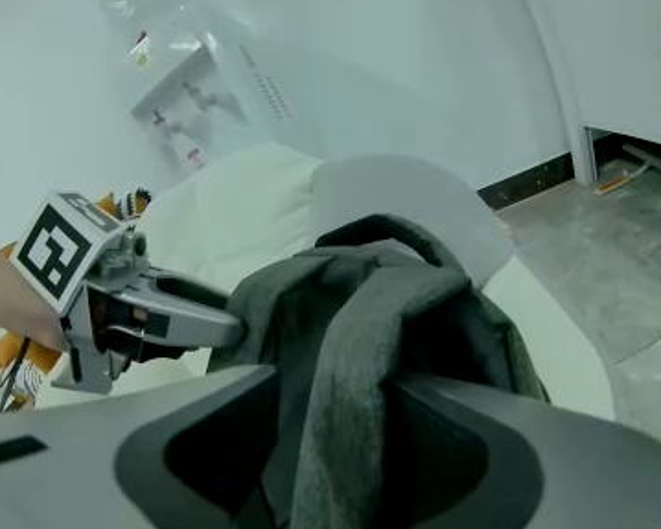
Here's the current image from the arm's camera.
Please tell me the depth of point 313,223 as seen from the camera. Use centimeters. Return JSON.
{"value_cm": 36}
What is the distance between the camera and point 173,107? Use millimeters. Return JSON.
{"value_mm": 478}
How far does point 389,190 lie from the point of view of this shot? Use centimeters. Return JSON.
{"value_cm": 29}
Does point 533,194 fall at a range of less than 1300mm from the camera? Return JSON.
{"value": true}
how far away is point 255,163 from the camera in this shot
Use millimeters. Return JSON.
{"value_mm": 405}
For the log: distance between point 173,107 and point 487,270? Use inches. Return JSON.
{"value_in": 25}
